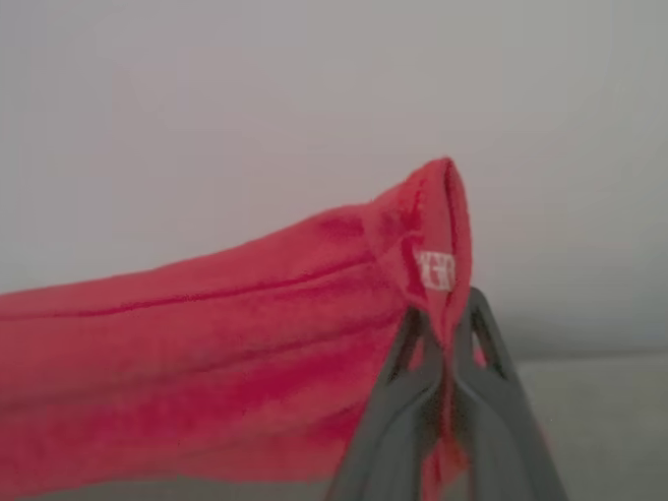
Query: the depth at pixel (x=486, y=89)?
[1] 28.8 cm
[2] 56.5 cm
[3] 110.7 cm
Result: 1
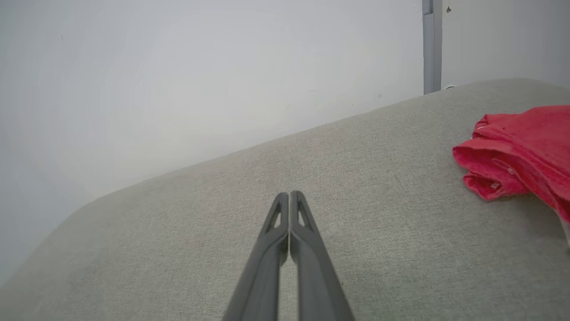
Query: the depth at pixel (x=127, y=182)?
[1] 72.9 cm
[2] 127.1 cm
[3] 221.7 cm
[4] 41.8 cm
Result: 1
